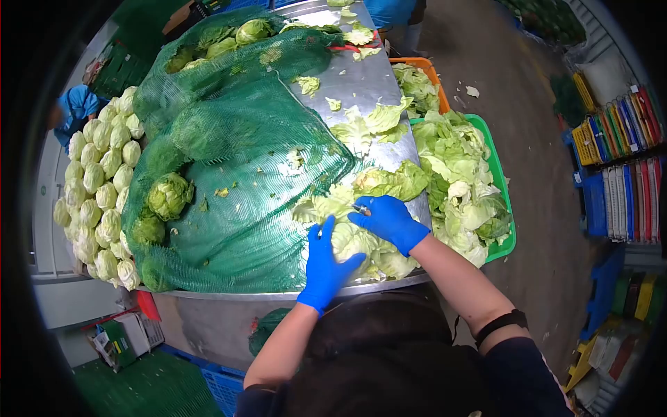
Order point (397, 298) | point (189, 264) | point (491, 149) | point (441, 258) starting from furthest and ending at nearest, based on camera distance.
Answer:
point (491, 149) > point (189, 264) > point (397, 298) > point (441, 258)

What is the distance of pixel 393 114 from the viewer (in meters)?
0.50

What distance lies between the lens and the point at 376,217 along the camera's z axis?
0.38 meters

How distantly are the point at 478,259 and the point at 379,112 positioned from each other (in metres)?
0.59

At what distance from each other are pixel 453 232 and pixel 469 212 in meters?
0.17

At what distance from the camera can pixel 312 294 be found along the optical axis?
1.125 feet

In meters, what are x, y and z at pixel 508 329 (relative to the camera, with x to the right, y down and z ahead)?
(0.213, 0.162, 0.197)

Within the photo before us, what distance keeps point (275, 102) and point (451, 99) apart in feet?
5.32

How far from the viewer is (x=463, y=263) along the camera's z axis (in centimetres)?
30.4

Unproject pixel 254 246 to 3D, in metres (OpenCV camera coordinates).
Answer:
(-0.255, 0.095, 0.521)

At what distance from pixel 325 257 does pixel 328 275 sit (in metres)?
0.03

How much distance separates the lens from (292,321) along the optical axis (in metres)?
0.31

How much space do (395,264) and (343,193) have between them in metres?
0.21

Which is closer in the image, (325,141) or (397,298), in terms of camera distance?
(397,298)

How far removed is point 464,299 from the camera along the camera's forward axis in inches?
11.18

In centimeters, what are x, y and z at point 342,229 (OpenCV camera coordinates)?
(-1.8, 3.5, 40.9)

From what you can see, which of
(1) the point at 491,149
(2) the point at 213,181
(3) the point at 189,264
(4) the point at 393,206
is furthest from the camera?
(1) the point at 491,149

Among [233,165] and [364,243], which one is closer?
[364,243]

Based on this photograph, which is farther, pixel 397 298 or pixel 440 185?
pixel 440 185

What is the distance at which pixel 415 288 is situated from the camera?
0.45 metres

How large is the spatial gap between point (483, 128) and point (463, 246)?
1.808 ft

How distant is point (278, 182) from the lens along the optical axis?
536 mm

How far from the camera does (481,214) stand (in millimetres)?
677
